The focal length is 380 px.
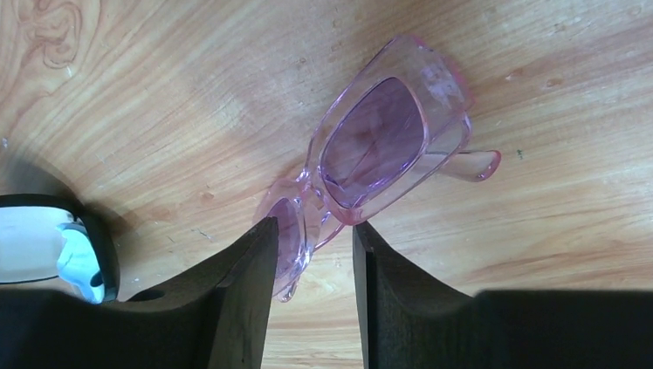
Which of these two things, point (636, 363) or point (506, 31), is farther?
point (506, 31)

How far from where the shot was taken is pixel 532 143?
132 mm

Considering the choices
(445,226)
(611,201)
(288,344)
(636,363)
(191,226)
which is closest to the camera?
(636,363)

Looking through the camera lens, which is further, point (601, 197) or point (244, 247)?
point (601, 197)

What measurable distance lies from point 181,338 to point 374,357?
4.6cm

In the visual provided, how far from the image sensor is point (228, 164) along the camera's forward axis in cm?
18.8

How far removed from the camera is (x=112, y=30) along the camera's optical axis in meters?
0.151

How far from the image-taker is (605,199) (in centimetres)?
13.9

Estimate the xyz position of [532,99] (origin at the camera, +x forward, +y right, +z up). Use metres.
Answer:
(0.121, 0.067, 0.028)

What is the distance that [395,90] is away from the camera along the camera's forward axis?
130 mm

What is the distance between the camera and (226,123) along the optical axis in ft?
0.554

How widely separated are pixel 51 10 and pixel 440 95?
0.160 meters

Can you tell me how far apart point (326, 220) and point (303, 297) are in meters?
0.107

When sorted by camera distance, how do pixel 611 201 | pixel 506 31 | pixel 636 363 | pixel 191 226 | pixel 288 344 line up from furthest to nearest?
pixel 288 344
pixel 191 226
pixel 611 201
pixel 506 31
pixel 636 363

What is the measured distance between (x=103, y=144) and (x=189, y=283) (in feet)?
0.535

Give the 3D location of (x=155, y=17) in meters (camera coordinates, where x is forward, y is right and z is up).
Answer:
(0.141, -0.065, 0.064)

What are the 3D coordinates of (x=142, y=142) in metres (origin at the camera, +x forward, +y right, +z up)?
(0.196, -0.096, 0.022)

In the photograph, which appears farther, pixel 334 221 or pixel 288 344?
pixel 288 344

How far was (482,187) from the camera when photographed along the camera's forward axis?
0.152 metres

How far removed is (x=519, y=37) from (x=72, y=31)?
6.85 inches

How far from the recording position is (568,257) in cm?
16.5

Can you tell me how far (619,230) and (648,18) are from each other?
0.085 m

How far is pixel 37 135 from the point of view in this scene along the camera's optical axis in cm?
22.1
